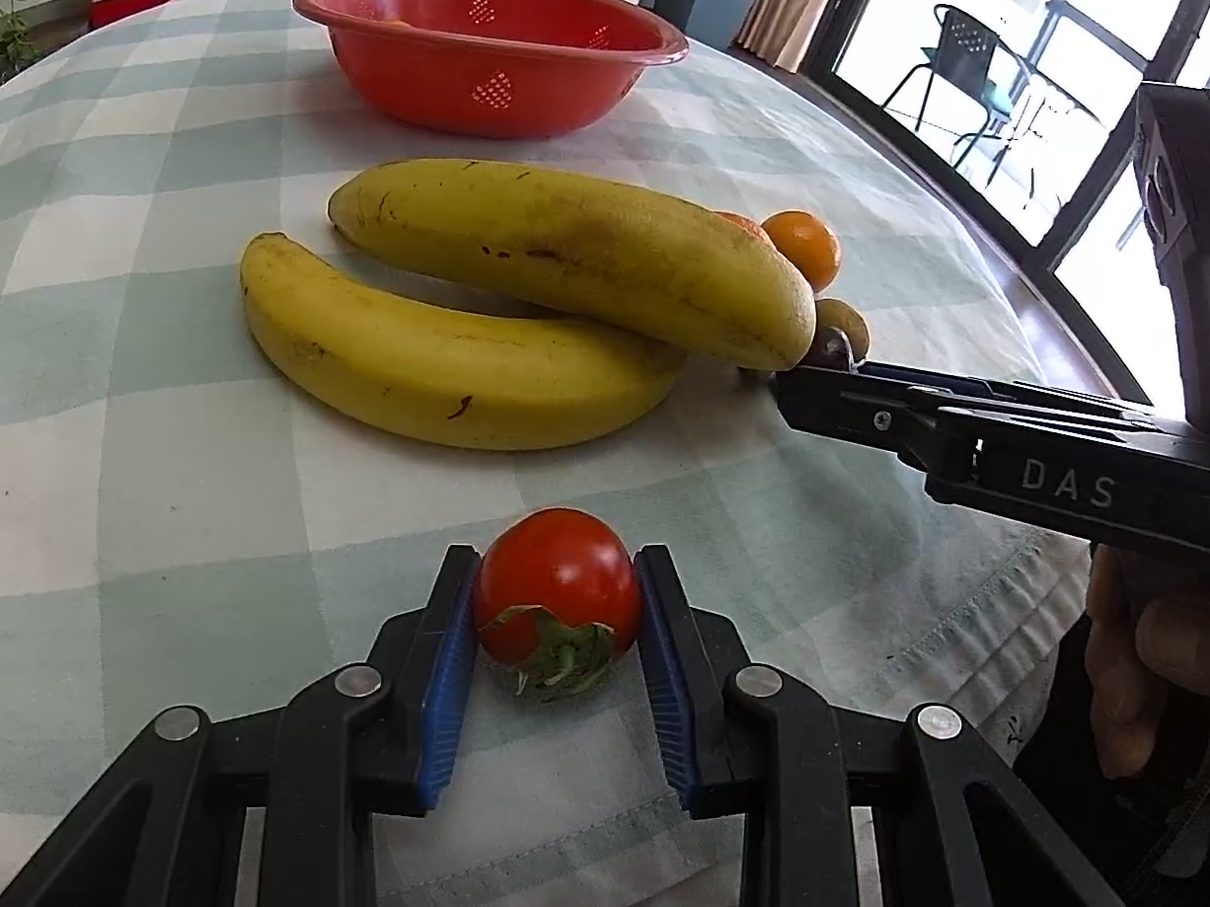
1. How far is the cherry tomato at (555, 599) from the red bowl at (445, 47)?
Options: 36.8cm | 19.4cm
19.4cm
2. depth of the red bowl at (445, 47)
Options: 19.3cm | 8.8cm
19.3cm
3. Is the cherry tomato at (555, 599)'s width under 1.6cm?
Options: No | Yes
No
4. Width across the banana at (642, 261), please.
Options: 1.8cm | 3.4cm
3.4cm
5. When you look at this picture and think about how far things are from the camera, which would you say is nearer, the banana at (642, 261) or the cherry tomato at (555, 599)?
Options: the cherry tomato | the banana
the cherry tomato
